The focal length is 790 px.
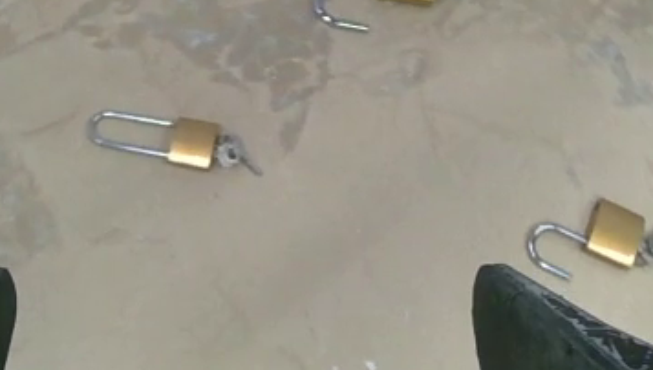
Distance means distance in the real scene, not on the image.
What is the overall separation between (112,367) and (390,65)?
0.26 meters

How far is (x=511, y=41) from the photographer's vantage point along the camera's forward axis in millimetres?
559

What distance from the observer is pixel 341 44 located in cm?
53.4

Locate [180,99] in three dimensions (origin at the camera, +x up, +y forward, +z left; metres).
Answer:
(0.055, 0.501, 0.095)

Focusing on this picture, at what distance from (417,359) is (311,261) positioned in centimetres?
8.6

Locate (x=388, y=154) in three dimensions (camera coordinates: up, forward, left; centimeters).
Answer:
(2.0, 51.5, -4.0)

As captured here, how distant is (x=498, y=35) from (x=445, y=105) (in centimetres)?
7.1

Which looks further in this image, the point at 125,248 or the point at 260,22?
the point at 260,22

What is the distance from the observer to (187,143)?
1.579 feet

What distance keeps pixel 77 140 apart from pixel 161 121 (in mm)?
53

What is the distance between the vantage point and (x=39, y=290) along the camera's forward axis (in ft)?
1.47

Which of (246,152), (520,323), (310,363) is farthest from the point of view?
(246,152)

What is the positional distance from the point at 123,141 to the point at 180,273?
0.09 meters

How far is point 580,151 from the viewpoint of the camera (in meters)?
0.54

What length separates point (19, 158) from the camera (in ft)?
1.54

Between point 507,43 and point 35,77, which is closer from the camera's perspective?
point 35,77

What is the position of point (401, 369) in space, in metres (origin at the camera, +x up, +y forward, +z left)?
(-0.108, 0.472, -0.043)

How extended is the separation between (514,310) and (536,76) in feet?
1.48

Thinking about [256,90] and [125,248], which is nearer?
[125,248]

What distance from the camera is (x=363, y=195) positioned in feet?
1.65

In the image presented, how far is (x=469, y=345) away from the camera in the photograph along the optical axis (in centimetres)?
48.5

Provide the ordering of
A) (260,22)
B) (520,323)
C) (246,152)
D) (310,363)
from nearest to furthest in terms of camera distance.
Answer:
(520,323), (310,363), (246,152), (260,22)

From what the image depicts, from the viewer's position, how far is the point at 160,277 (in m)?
0.46
